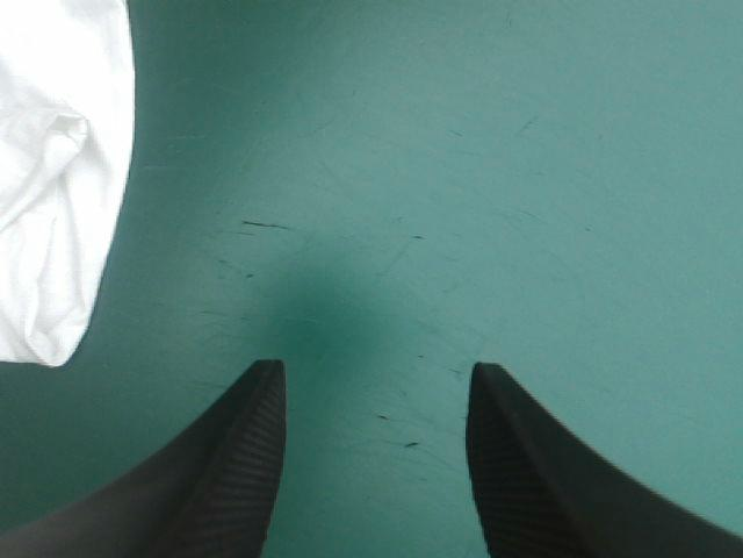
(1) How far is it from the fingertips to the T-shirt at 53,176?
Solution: 0.193 metres from the fingertips.
